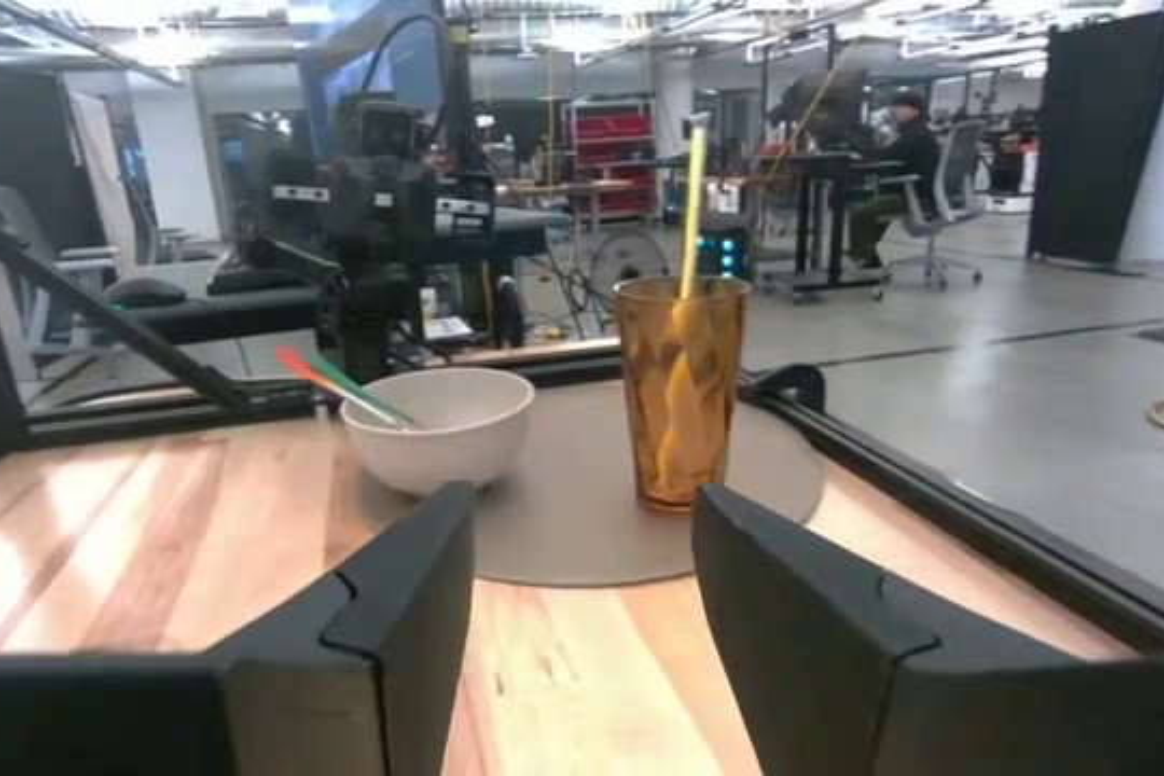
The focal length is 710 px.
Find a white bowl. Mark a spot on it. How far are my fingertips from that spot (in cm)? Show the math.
Where the fingertips would meet: at (582, 509), depth: about 10.9 cm
White bowl: at (466, 402), depth: about 61.2 cm
Ahead = object depth - fingertip depth = 61.2 - 10.9 = 50.3 cm
Right of the fingertips: about -5.1 cm
Down from the fingertips: about -0.7 cm
Total distance = sqrt(ahead^2 + right^2 + down^2) = sqrt(50.3^2 + (-5.1)^2 + (-0.7)^2) = 50.6 cm
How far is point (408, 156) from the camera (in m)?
0.587
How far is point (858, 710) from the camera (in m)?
0.064
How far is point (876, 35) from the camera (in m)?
5.022
